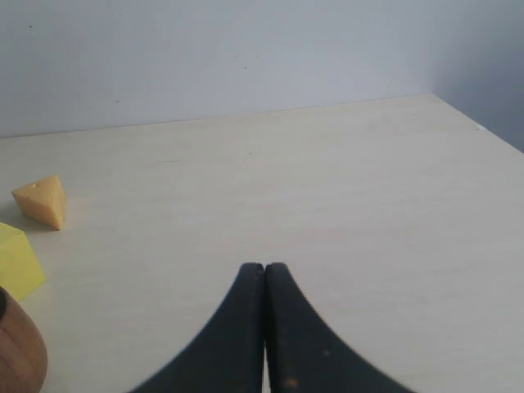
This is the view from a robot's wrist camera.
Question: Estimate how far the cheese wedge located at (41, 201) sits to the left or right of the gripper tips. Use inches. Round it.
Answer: left 9 inches

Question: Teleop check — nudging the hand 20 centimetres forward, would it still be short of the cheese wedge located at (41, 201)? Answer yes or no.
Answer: yes

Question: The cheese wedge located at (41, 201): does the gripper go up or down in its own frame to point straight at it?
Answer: down

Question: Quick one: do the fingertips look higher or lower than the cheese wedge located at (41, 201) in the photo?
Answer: lower

